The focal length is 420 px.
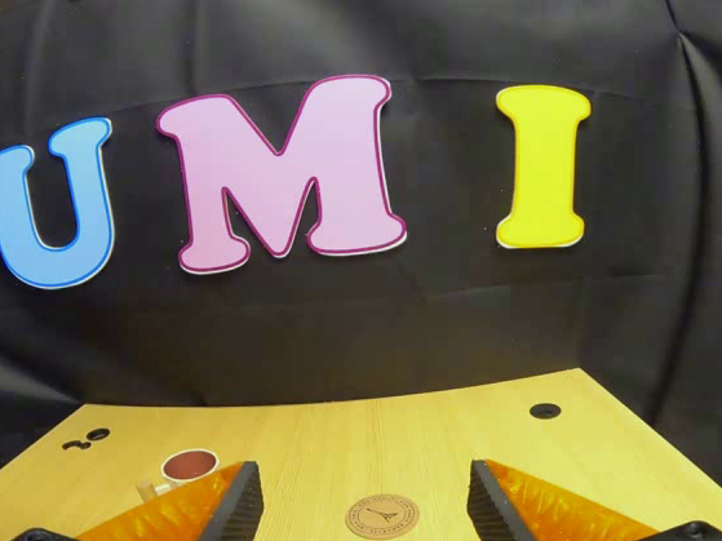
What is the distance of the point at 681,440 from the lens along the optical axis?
0.581 meters

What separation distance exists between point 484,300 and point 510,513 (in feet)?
1.973

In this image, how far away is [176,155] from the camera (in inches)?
22.41

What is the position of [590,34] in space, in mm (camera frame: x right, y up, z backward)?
(418, 490, -547)

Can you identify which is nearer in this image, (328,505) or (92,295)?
(328,505)

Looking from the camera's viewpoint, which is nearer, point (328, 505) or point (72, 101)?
point (328, 505)

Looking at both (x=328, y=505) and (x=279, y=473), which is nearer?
(x=328, y=505)

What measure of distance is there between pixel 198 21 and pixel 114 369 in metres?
0.744

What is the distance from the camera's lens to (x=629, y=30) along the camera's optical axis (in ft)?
1.772

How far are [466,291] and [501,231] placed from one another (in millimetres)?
125

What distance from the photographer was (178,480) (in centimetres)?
38.7

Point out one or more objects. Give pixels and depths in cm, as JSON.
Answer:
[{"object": "coaster", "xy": [382, 517], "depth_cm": 42.2}]

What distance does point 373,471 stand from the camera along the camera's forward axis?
519mm

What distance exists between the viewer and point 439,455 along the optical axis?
541 mm

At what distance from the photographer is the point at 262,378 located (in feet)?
2.374

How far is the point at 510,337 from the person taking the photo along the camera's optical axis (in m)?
0.701

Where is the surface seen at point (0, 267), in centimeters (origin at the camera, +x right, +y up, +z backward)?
(-71.0, 1.7, -58.9)

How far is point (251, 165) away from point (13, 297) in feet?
1.915
